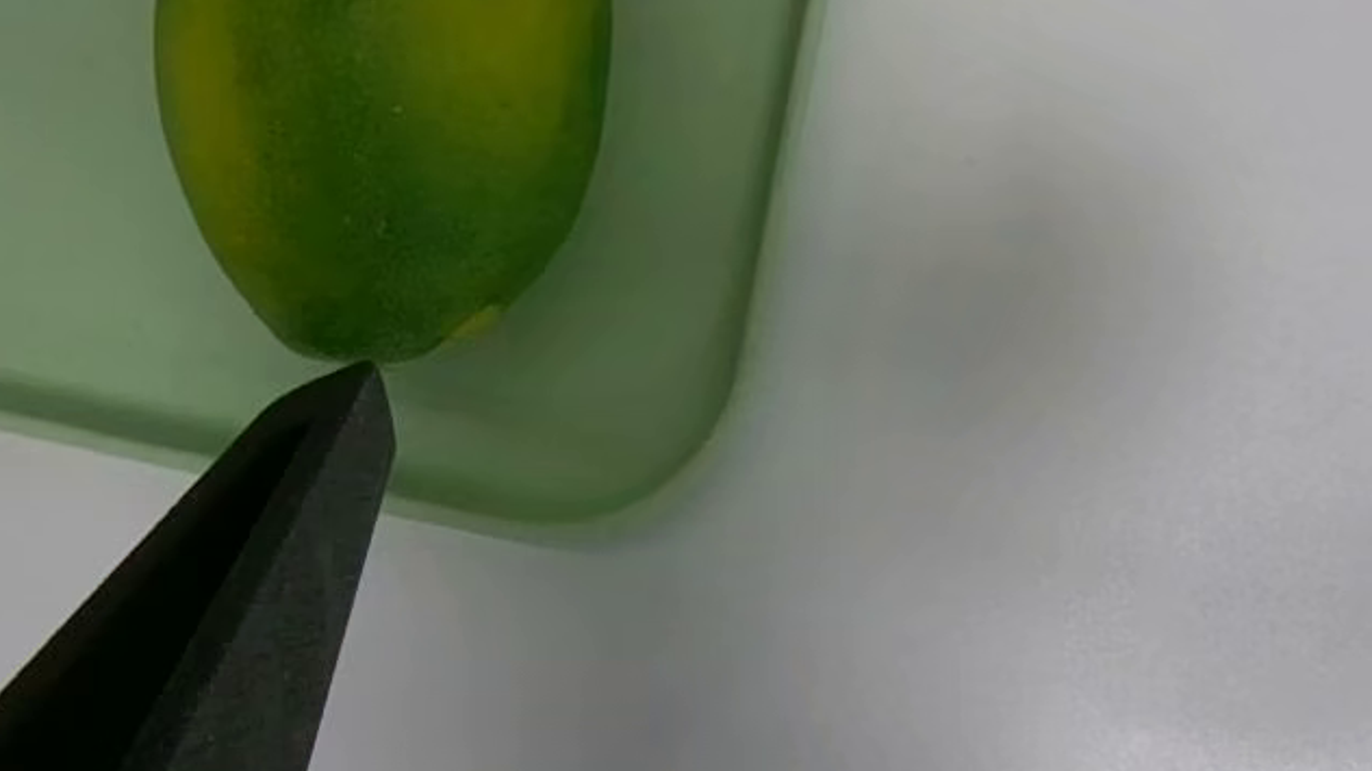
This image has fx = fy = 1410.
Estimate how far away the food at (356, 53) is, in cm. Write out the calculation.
Physical span ≈ 5.9 cm
Edge pixels: (155, 53), (608, 53)
Span in the image = 608 − 155 = 453 px
Distance = focal length × physical span / span in the image = 1410 × 5.9 / 453 = 18.4 cm
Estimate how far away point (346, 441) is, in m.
0.11
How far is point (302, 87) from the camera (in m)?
0.18
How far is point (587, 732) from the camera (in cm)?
24.4
